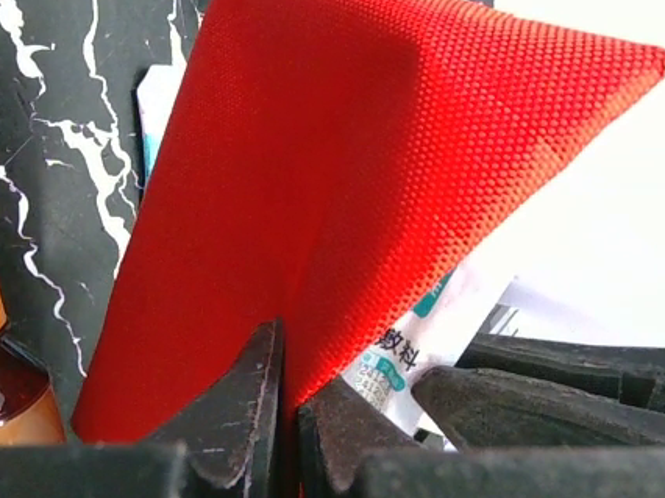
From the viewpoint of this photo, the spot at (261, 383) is 102 millimeters away.
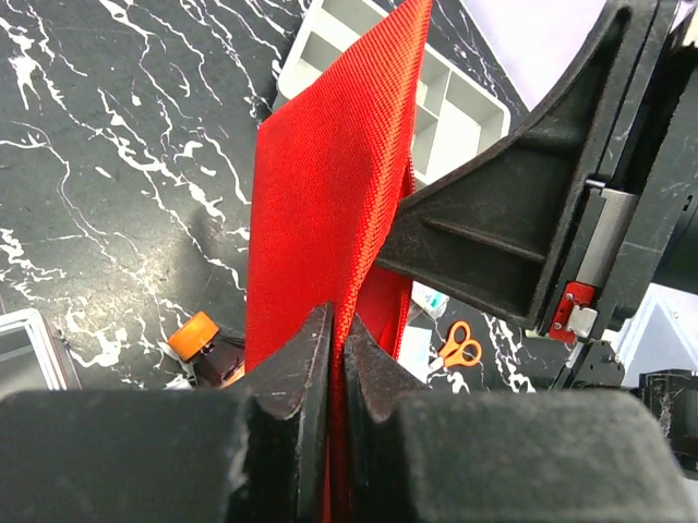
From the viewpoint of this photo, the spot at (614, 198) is 122 millimeters away.
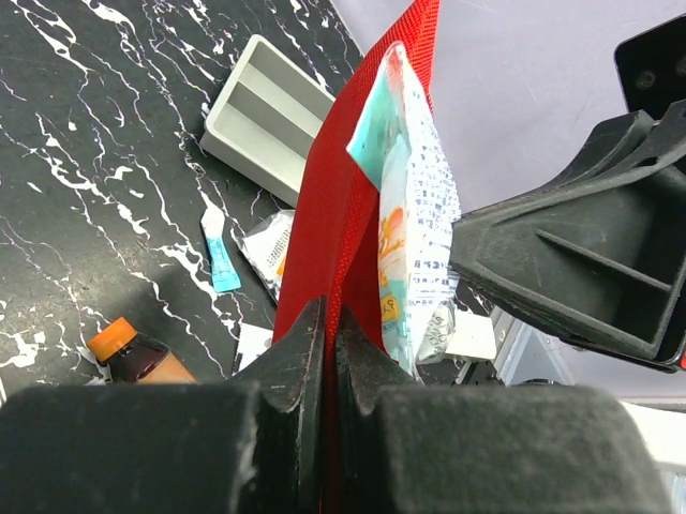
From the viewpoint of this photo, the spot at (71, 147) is 319 millimeters away.
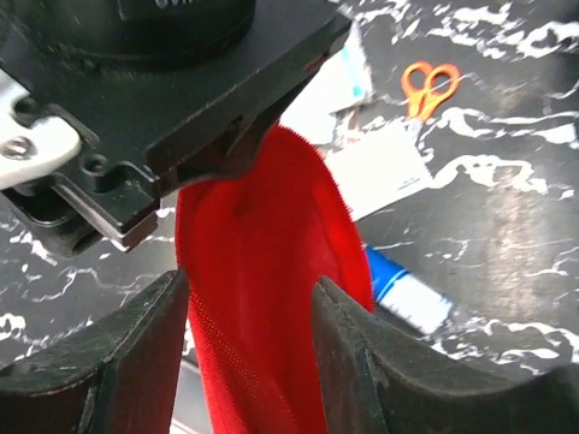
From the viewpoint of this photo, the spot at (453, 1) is 399 millimeters away.
